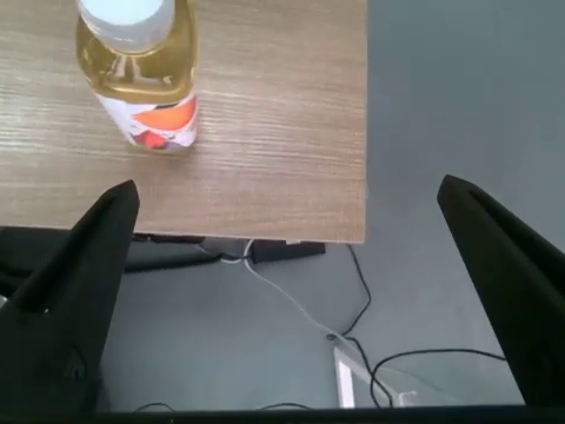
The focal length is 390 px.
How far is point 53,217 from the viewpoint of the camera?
0.980 ft

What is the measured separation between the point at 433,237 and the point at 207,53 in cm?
100.2

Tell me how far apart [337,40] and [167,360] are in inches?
36.15

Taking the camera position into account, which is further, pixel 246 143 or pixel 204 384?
pixel 204 384

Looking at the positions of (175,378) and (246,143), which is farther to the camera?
(175,378)

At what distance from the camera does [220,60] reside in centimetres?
34.9

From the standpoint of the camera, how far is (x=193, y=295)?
3.366ft

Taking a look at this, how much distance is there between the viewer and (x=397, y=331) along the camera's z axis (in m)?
1.14

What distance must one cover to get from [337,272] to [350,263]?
0.05 m

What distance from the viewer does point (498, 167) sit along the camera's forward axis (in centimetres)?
122.8

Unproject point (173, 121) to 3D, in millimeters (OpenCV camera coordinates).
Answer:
(-71, -59, 246)

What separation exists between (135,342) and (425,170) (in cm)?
95.9

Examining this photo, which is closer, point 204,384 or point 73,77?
point 73,77

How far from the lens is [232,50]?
0.35m

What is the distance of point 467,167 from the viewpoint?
3.960 ft

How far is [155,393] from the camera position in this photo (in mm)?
995

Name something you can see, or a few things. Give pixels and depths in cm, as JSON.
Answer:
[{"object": "tabletop", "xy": [271, 118], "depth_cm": 35.7}]

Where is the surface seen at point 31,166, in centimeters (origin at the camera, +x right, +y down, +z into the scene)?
(-20.9, -3.8, 30.4)
